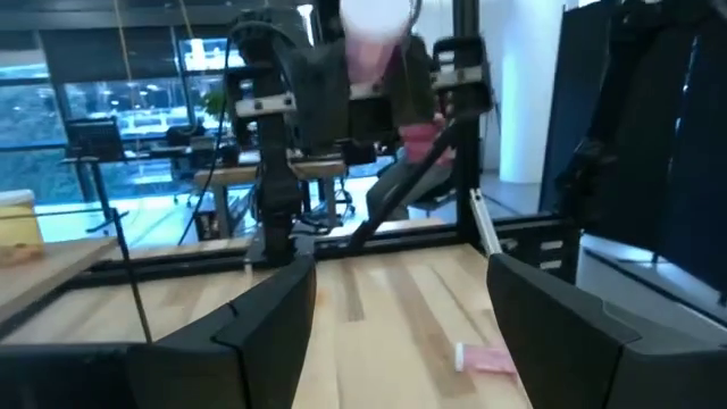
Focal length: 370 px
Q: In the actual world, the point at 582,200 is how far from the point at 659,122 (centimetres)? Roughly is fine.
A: 234 cm.
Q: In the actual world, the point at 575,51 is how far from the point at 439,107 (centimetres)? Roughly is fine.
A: 334 cm.
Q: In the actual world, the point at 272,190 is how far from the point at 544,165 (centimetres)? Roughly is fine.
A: 328 cm.
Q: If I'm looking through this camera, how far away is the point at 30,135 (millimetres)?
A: 3792 mm.
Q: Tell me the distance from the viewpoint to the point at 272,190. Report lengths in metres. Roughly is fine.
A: 0.62 m.
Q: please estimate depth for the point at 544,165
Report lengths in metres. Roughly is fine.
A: 3.35 m.
